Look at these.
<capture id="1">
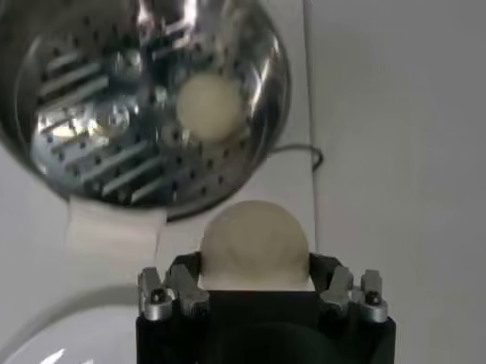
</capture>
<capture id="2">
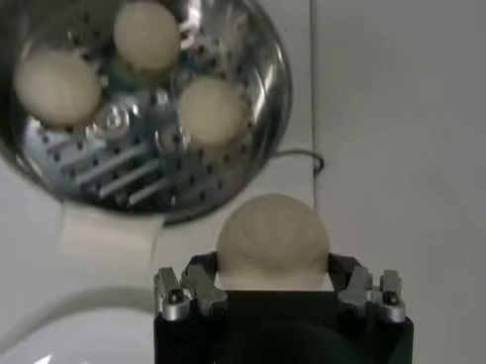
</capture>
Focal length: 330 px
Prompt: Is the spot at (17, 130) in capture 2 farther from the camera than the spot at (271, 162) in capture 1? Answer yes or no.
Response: no

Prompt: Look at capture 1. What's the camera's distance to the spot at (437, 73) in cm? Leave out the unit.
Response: 74.0

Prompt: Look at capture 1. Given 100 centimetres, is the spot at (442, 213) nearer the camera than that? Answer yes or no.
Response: yes

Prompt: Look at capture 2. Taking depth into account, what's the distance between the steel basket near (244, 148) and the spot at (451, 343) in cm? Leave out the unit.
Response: 52.4

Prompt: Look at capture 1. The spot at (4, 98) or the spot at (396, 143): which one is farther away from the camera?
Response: spot at (396, 143)

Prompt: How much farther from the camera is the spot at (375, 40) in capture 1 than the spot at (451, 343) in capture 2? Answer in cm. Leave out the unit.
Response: 15.9

